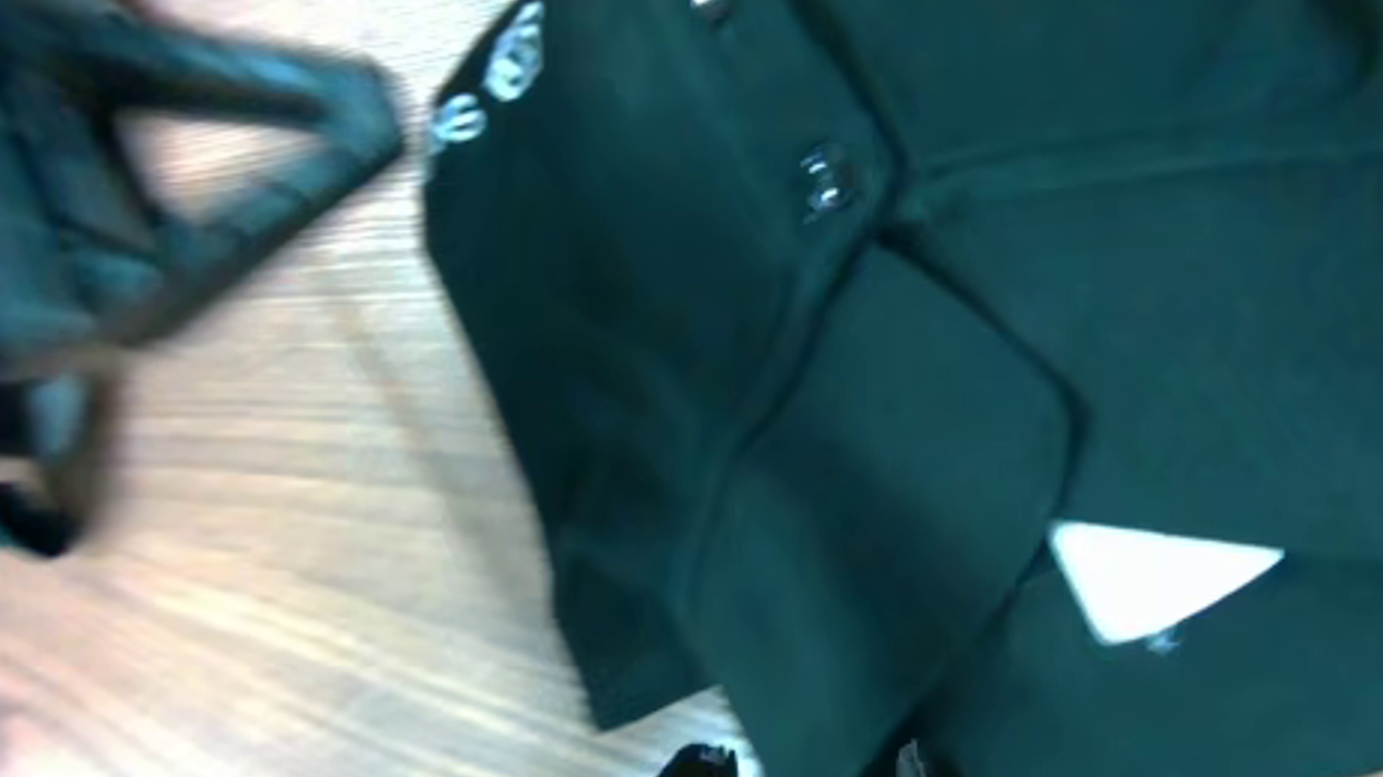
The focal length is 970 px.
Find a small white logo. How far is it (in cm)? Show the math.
Pixel: (515, 64)
Edge pixels: (498, 95), (542, 7)
Size in pixels = sqrt((542 - 498)^2 + (95 - 7)^2) = 98 px
Actual size: about 2.2 cm
Distance = focal length * actual size / size in pixels = 970 * 2.2 / 98 = 21.8 cm
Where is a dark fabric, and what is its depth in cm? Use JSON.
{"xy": [1214, 291], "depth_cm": 15.1}
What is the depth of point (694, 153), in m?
0.189
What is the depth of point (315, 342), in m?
0.336
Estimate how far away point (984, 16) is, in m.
0.158
